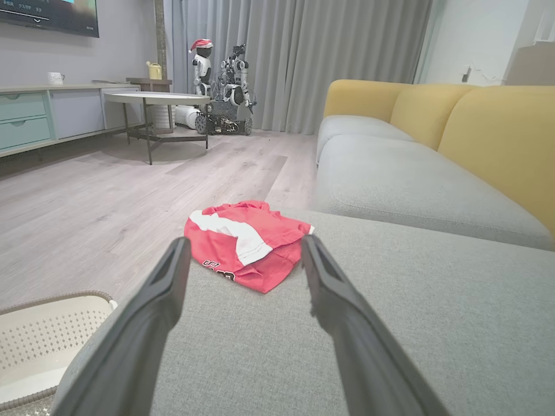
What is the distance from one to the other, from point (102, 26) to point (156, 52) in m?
0.846

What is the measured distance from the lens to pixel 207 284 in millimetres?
352

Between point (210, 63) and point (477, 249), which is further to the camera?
point (210, 63)

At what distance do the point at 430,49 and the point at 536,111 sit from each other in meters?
2.644

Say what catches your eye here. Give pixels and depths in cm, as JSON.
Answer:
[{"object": "garment", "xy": [244, 242], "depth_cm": 37.9}]

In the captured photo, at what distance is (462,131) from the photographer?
1435 mm

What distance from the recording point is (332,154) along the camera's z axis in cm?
129.3

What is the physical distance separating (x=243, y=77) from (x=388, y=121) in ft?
5.694

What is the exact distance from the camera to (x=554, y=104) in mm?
903

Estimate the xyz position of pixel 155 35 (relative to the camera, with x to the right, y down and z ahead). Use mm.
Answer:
(-1453, -2070, 3262)

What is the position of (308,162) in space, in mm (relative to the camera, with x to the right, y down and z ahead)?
(266, -402, 2540)

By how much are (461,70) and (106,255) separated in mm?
2724

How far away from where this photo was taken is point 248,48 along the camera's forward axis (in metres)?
3.721

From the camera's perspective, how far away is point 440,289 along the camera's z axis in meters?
0.378

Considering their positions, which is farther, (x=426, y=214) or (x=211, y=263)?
(x=426, y=214)

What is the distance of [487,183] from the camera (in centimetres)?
111.6

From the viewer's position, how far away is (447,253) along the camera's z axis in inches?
18.43

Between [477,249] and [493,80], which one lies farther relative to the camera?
[493,80]
